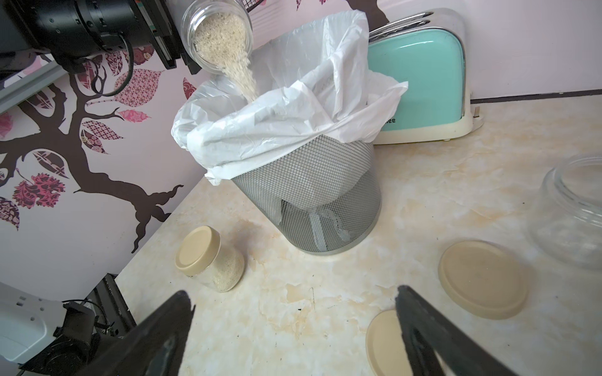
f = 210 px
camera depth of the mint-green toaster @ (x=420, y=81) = 37.1 cm.
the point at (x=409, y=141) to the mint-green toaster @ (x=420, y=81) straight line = 11.1 cm.
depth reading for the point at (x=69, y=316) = 36.0 cm.
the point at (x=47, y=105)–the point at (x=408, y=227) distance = 85.7 cm.
